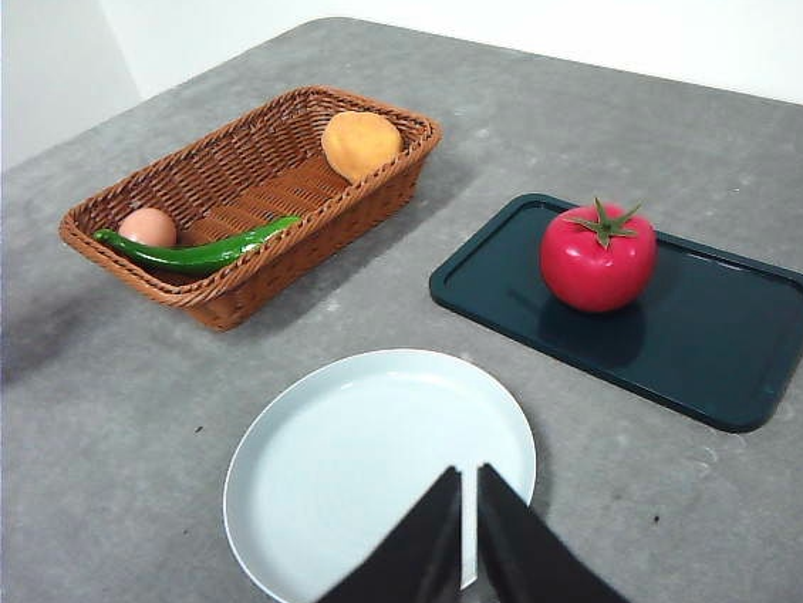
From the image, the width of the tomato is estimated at 7.8 centimeters.
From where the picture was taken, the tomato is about 43.4 centimeters away.
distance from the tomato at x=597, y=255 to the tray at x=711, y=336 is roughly 10.2 centimeters
